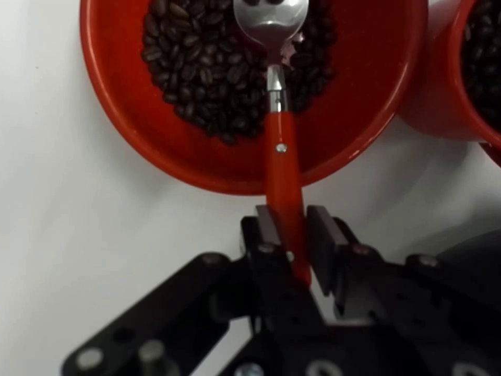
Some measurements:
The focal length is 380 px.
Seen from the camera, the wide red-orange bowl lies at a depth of 20 cm.
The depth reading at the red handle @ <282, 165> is 17 cm.
